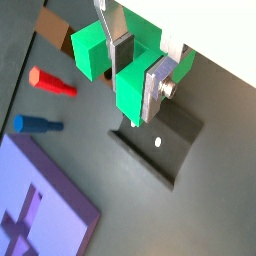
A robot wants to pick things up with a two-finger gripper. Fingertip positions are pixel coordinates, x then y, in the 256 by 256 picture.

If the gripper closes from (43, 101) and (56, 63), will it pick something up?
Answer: Yes

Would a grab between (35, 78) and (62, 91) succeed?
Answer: Yes

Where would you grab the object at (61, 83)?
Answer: [[45, 98], [52, 65]]

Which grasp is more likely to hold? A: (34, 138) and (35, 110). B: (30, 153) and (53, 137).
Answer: A

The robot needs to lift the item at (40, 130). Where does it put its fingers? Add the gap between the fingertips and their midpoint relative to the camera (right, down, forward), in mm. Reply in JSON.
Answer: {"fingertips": [[33, 140], [35, 108]], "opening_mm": 44, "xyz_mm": [-163, -6, 280]}

